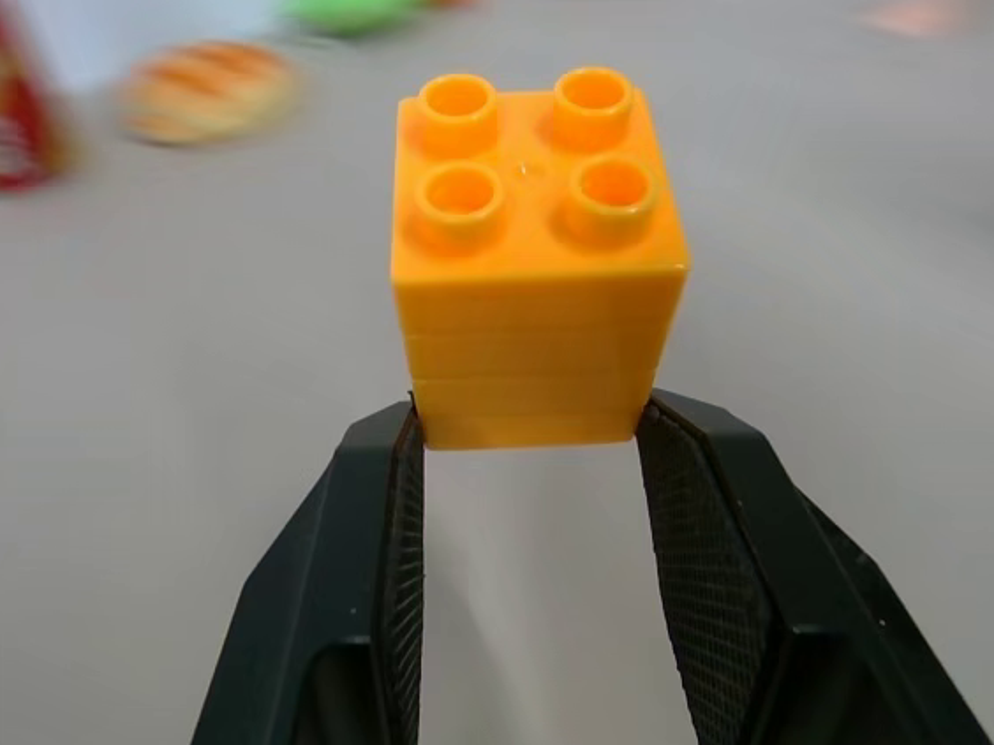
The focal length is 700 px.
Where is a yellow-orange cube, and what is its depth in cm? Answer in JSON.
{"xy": [541, 259], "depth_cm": 7.9}
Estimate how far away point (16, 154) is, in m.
0.356
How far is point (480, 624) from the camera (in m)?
0.150
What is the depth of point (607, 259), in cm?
7.8
